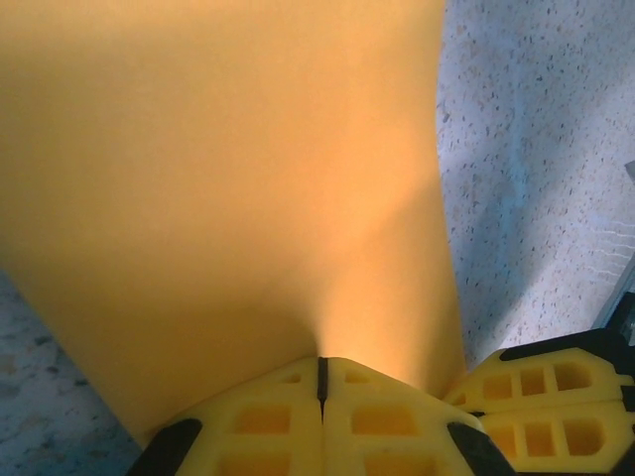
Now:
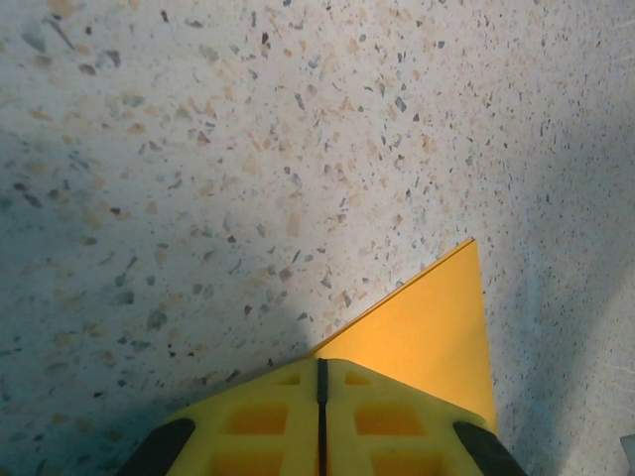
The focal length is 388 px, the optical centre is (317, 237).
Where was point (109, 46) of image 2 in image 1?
out of view
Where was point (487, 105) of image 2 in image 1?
out of view
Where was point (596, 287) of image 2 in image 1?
[596, 58]
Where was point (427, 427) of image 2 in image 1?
on the gripper
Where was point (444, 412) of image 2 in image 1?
on the gripper
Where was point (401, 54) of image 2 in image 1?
out of view
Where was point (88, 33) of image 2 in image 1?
out of view
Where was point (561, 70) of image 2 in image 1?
out of view
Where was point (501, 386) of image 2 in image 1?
[456, 130]
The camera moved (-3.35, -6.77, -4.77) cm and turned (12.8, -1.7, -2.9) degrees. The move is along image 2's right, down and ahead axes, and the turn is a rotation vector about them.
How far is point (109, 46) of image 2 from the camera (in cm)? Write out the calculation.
Same point in image 1: out of view, so can't triangulate
Depth ≈ 6.3 cm
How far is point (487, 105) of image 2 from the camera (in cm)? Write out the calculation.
Same point in image 1: out of view, so can't triangulate
Depth ≈ 13.9 cm
